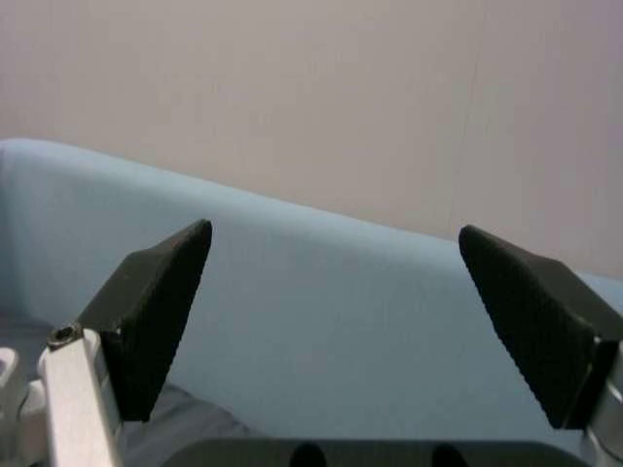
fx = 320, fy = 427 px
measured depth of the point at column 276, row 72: 29.5 inches
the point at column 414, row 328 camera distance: 23.8 inches
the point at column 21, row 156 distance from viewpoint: 33.1 inches
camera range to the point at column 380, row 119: 27.8 inches
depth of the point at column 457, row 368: 23.3 inches
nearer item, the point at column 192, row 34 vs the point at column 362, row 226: the point at column 362, row 226
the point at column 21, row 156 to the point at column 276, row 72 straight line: 28.0 inches
